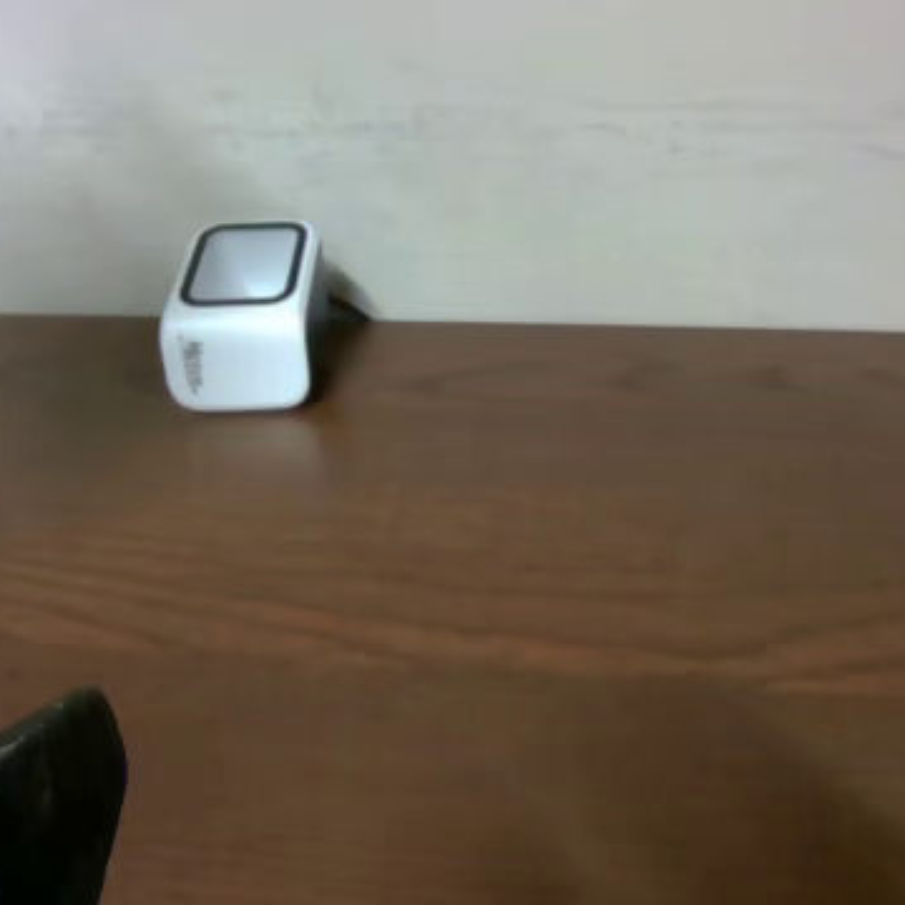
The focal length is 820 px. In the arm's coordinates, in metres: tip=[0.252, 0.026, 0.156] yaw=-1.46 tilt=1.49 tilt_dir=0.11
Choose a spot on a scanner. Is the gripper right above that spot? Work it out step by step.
Scanner: pixel (245, 312)
Spot straight below the gripper: below the image
Gap right in the image ≈ -0.162 m
Gap up in the image ≈ 0.383 m
Image right, in the arm's axes = (cos(yaw), sin(yaw)) = (cos(-1.46), sin(-1.46)) = (0.111, -0.994)
Image up, in the arm's axes = (-sin(yaw), cos(yaw)) = (0.994, 0.111)
Move = gap right × image right + gap up × image up = -0.162 × (0.111, -0.994) + 0.383 × (0.994, 0.111) = (0.363, 0.204) m
Goal = tip + move = (0.252, 0.026) + (0.363, 0.204) = (0.615, 0.230) m
Distance to move = √(0.363² + 0.204²) = 0.416 m
Lined up (within 0.02 m)? 0.416 ≥ 0.02, so no
